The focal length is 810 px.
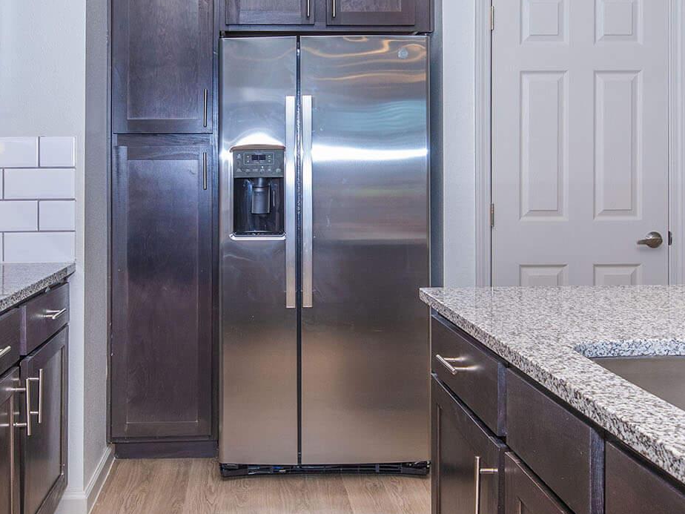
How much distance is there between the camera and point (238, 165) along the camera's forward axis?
3.09 meters

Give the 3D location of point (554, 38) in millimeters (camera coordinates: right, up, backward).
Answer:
(875, 922, -3470)

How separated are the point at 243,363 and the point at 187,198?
2.27ft

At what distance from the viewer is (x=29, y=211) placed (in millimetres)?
2717

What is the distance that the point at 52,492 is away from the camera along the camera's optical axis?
252 centimetres

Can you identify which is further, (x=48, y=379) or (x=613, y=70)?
(x=613, y=70)

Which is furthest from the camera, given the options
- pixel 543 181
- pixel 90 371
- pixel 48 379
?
pixel 543 181

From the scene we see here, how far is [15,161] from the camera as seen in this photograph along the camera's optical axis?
2703mm

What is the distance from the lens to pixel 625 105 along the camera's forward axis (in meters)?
3.51

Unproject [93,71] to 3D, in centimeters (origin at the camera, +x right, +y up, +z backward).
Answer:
(-92, 68, -285)

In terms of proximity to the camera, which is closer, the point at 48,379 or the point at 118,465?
the point at 48,379

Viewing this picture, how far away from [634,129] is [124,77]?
2.13 meters

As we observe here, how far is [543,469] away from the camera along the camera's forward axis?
1.31m

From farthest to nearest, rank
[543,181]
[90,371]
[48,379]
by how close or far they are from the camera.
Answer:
[543,181] > [90,371] > [48,379]

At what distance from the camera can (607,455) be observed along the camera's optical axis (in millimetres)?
1112

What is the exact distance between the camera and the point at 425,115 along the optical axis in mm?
3128

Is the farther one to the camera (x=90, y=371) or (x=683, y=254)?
(x=683, y=254)

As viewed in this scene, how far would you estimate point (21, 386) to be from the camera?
82.5 inches

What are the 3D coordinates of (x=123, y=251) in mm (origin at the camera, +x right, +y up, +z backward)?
(-894, 27, -3191)

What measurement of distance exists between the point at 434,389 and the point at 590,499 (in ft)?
3.08

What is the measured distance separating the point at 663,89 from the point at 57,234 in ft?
8.32

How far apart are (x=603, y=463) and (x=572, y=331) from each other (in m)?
0.48

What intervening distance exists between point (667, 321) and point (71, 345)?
1.90 metres
